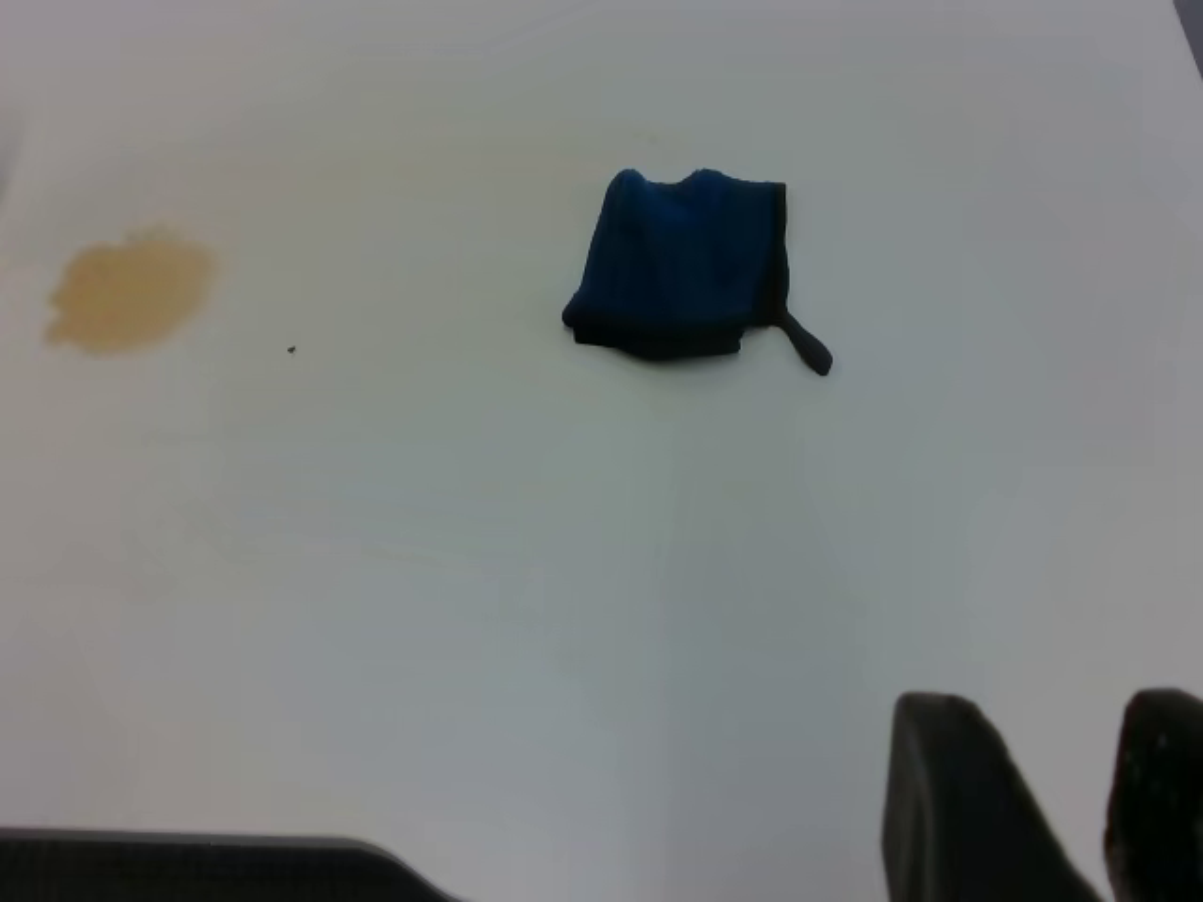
**gripper aperture needed for the tea stain? A rough figure will do. Reply in plain English.**
The real-world width of the tea stain is close to 3 inches.

**At what distance from the camera does the tea stain appear? A rough figure will do. Reply in plain English.**
The z-distance from the camera to the tea stain is 24 inches.

**How much distance separates the camera from the blue rag? A rough figure will do. Reply in plain English.**
From the lens, the blue rag is about 23 inches away.

